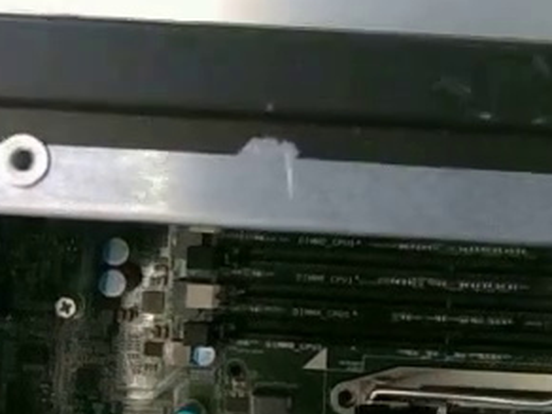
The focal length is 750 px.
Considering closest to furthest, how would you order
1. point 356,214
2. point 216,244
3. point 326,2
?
point 356,214, point 216,244, point 326,2

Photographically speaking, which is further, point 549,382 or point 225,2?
point 225,2

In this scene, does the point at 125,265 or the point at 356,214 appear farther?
the point at 125,265

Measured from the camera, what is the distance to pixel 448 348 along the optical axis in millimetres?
214

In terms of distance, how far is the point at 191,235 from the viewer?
0.688 feet

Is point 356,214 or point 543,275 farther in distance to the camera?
point 543,275

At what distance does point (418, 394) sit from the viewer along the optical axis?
0.692ft

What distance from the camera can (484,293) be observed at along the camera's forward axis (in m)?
0.21

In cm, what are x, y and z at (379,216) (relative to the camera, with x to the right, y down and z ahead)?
(1.0, 0.1, 6.9)

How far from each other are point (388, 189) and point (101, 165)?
0.03 meters

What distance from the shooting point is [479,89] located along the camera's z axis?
0.218 ft

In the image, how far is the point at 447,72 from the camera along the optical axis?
6.7 cm

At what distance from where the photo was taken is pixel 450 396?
8.32 inches

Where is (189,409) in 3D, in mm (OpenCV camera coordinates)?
(-23, 56, 217)

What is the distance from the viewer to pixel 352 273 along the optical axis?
0.22 m

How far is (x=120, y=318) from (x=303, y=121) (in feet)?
0.54

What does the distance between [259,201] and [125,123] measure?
0.01 meters

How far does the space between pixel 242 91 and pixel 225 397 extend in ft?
0.55

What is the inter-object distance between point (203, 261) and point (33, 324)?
0.06m

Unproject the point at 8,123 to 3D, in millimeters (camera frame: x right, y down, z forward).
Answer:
(-25, -8, 72)

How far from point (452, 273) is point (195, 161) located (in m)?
0.16

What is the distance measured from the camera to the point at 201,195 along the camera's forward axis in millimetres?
71

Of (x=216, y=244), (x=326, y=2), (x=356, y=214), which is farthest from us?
(x=326, y=2)
